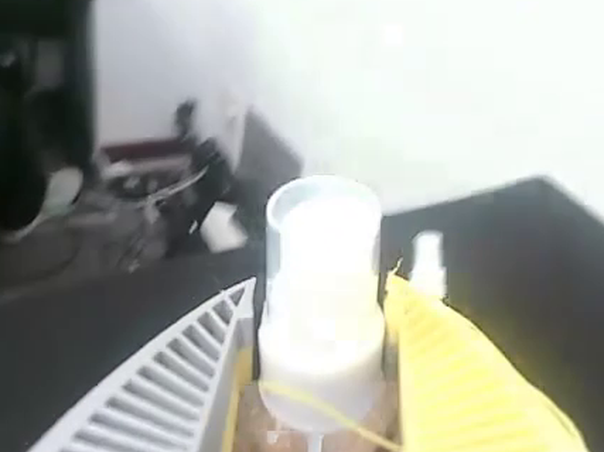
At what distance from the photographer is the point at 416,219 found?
705 mm

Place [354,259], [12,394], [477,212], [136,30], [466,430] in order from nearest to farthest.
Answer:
1. [466,430]
2. [354,259]
3. [12,394]
4. [477,212]
5. [136,30]

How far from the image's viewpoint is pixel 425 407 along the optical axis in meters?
0.096

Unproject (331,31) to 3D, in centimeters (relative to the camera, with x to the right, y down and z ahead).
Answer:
(5.3, -34.8, 112.4)

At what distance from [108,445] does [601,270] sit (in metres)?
0.681

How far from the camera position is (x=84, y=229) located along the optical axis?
1.694 meters

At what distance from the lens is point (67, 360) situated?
502 millimetres

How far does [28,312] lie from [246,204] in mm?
1066

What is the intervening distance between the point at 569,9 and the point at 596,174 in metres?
0.197

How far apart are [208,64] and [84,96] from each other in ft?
1.136

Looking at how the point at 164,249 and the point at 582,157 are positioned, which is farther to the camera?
the point at 164,249

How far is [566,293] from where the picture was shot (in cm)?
63.8

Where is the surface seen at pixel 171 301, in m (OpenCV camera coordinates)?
(-0.110, 0.064, 0.562)

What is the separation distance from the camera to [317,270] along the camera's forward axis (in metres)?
0.112

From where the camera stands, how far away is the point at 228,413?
10.5 cm

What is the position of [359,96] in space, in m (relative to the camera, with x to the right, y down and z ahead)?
(0.101, -0.225, 1.099)

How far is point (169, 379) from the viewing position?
0.321 ft

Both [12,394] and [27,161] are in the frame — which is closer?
[12,394]

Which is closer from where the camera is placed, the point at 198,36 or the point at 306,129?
the point at 306,129

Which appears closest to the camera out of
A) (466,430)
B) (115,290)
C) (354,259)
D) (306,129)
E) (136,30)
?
(466,430)

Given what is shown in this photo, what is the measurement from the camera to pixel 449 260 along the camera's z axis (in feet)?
2.147

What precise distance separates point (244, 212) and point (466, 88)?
32.07 inches

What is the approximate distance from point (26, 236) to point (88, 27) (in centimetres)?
54.0
